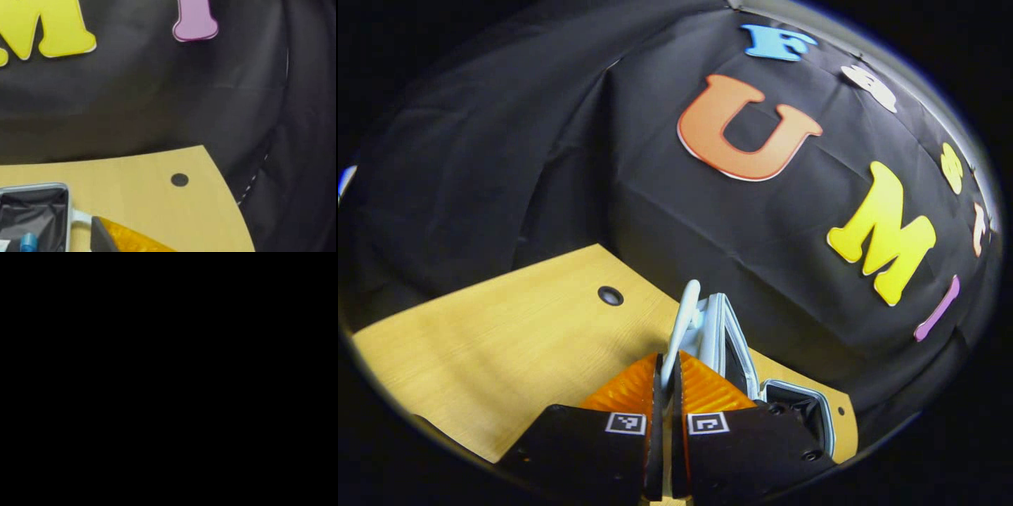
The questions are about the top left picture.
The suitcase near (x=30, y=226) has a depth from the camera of 54.4 centimeters.
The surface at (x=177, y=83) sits 80.6 centimeters from the camera.
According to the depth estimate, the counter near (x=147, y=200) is 71.3 centimeters from the camera.
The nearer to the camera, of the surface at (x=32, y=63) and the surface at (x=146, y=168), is the surface at (x=32, y=63).
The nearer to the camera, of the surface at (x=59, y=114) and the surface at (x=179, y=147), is the surface at (x=59, y=114).
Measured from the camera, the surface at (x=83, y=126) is 79.7 centimeters away.
